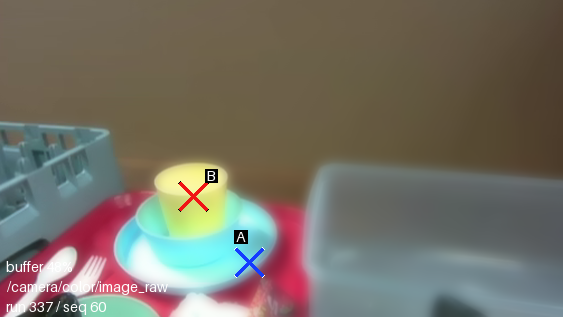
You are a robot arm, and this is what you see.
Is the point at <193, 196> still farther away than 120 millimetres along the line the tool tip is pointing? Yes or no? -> Yes
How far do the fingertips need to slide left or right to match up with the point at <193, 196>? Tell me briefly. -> 62 millimetres to the left, roughly.
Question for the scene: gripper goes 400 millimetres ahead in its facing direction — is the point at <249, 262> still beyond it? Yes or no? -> No
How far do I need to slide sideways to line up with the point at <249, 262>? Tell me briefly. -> Probably 8 millimetres to the left.
